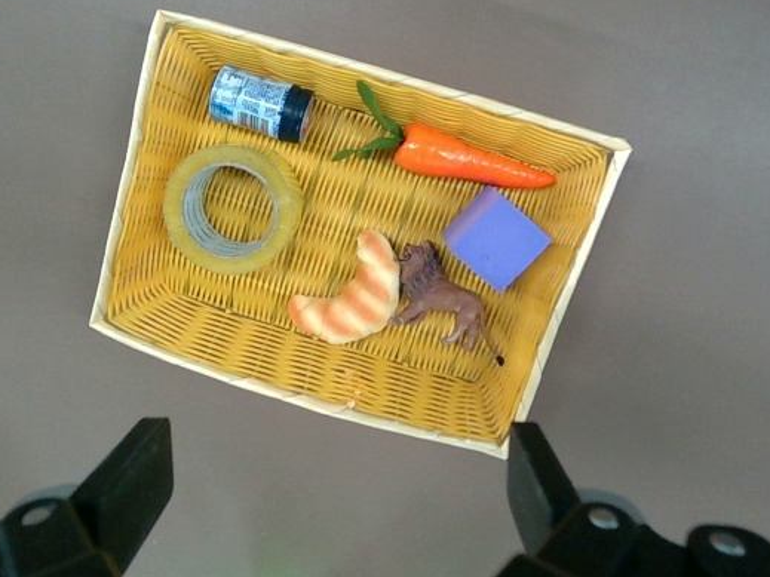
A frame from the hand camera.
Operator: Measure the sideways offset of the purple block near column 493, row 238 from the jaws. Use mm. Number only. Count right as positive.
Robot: 103
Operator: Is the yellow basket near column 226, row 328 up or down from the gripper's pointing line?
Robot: down
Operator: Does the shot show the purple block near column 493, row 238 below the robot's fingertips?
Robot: no
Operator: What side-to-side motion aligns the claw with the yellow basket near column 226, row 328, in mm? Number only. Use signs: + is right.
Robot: -134
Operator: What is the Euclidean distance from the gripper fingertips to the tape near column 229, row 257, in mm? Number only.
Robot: 354
